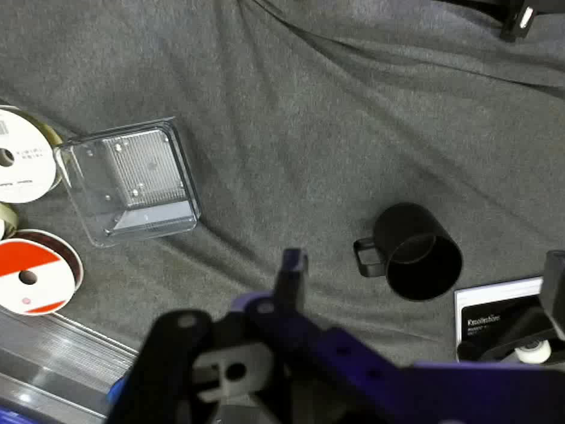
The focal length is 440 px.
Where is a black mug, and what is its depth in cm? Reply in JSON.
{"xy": [417, 253], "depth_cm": 52.8}
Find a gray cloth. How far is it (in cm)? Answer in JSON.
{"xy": [358, 106], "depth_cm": 48.6}
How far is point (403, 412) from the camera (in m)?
0.072
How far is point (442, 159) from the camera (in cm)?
52.1
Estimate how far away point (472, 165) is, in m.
0.528
